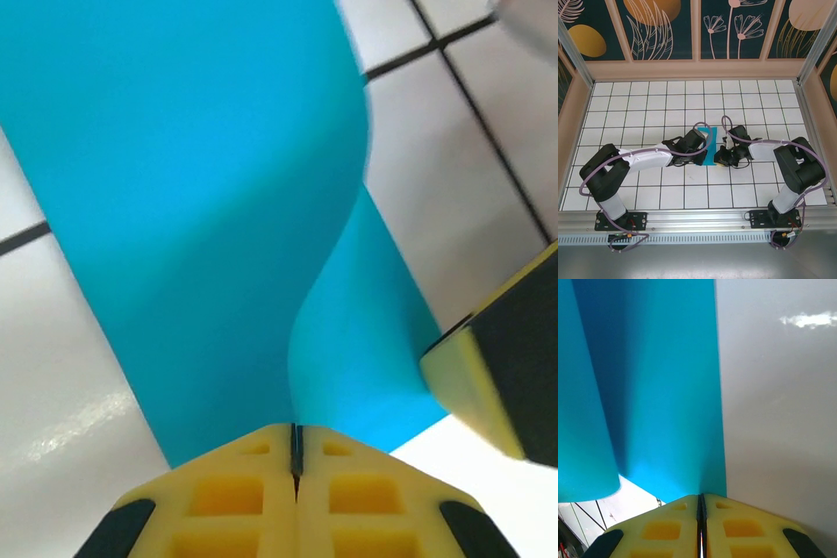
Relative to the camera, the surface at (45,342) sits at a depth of 129mm.
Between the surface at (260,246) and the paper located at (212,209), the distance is 19mm.
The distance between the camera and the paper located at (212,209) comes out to 142mm.
